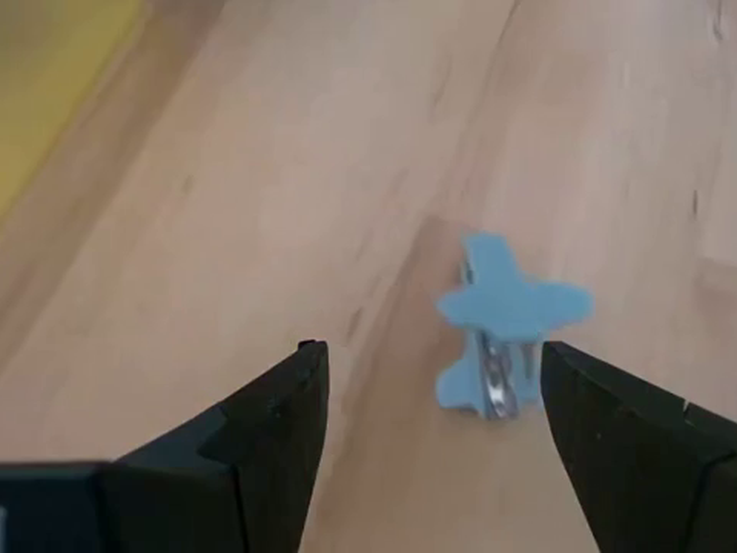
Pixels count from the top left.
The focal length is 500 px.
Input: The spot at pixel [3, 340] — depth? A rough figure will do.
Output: 171 mm
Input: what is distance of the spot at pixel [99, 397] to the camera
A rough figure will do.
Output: 164 mm
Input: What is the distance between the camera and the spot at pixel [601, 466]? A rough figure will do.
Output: 79 mm
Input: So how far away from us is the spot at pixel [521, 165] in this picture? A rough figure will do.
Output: 178 mm
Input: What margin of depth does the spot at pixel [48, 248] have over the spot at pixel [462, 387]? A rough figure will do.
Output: 27 mm
